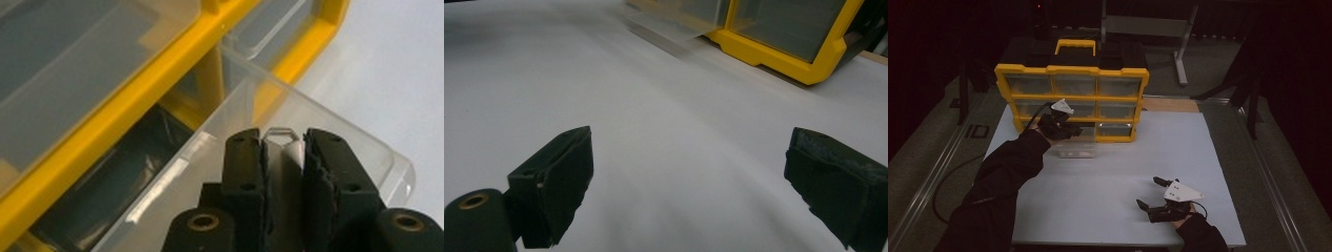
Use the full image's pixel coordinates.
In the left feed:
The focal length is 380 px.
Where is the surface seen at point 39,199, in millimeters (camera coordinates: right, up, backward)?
(-58, -24, -124)

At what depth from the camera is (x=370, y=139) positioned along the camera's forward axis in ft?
0.470

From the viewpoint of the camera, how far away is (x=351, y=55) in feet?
0.975

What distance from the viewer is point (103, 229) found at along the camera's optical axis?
0.234m

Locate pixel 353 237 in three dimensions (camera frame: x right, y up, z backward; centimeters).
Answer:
(2.6, -2.2, -7.3)

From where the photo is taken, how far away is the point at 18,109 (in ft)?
0.356

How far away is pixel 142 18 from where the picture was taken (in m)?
0.128

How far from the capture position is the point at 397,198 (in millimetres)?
135

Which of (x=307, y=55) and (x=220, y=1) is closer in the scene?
(x=220, y=1)

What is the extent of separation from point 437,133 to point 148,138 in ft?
0.660

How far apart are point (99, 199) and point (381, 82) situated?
0.711ft

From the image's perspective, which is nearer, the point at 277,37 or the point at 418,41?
the point at 277,37

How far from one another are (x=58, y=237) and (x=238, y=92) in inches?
5.80

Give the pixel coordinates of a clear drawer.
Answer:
(314, 120)

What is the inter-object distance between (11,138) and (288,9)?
0.136 metres

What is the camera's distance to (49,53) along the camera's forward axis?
0.355ft

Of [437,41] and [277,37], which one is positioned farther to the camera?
[437,41]

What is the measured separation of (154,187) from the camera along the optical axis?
5.61 inches
